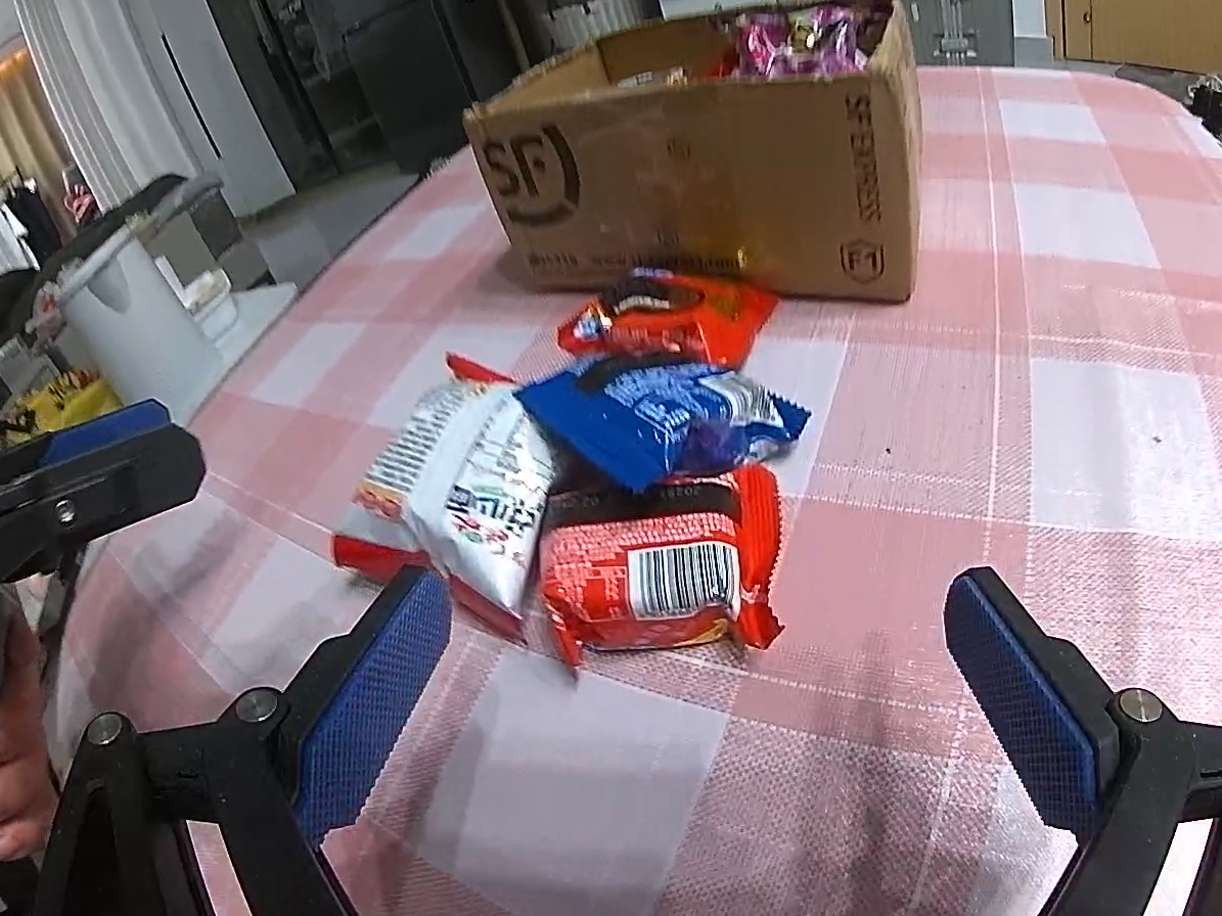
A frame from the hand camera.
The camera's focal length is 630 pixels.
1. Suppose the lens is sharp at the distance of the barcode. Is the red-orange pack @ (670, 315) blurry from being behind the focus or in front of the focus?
behind the focus
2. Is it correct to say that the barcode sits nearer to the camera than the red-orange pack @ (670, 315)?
yes
